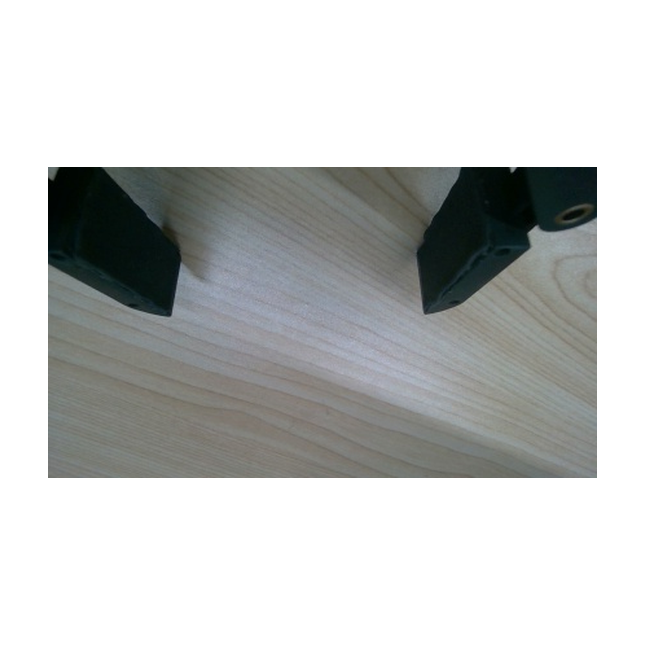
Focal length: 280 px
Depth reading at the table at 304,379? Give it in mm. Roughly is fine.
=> 128
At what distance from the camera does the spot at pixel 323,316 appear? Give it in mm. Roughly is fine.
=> 113
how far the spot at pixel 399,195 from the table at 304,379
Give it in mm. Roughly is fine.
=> 84
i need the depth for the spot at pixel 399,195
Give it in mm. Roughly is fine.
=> 92
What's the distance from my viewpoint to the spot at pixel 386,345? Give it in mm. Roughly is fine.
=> 119
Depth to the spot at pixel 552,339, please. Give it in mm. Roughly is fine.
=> 118
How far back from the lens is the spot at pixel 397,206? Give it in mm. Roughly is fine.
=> 94
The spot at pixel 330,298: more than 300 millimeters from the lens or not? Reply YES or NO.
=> NO
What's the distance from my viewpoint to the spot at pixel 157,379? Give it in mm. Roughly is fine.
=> 128
